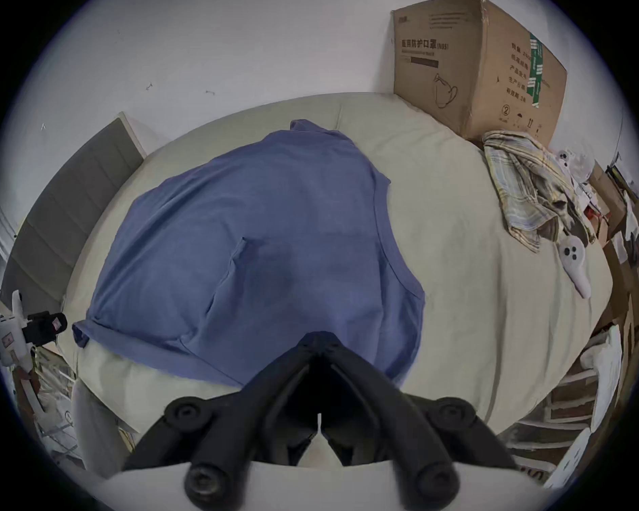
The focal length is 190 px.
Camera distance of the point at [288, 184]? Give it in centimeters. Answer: The depth is 28.3 cm.
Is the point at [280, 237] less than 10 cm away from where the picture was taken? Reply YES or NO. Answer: NO
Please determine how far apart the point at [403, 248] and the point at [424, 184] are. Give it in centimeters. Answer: Roughly 14.3 cm.
